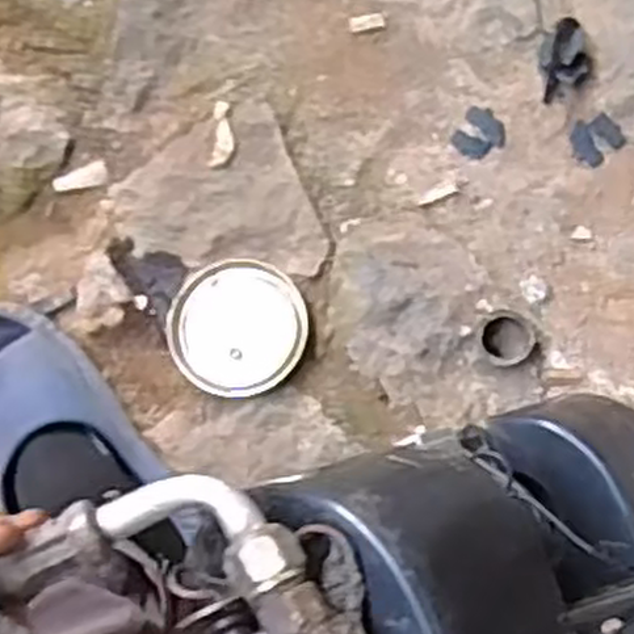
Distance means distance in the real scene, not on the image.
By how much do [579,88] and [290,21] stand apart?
0.786 ft

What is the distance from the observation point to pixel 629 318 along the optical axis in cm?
71.5

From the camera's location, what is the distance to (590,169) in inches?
29.16

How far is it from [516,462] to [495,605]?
17.5 cm

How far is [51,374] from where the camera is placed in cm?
74.4

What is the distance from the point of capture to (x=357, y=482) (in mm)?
399

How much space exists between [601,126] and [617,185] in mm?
47

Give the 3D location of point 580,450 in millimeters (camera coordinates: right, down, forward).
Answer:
(151, 76, 535)

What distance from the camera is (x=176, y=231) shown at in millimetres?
803

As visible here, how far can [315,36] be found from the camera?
2.656 feet

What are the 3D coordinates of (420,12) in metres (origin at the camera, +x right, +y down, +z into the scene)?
(0.087, -0.243, 0.791)

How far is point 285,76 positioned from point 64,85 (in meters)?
0.179

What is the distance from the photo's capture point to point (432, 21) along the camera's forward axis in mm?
788

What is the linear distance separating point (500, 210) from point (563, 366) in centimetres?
13.1

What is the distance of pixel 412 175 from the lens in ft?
2.521

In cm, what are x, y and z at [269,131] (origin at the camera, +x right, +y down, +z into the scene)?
(-3.2, -14.5, 79.6)

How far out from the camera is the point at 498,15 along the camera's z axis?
0.765 m
